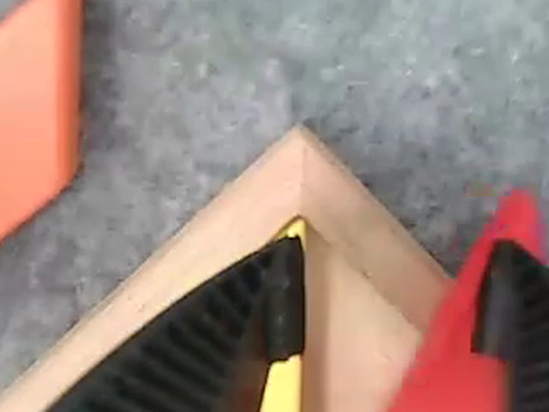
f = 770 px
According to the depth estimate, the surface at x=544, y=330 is 10.3 cm from the camera.
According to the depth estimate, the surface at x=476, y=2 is 12.9 cm from the camera.
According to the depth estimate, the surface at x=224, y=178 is 14.1 cm from the camera.
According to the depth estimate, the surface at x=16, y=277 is 14.9 cm from the camera.
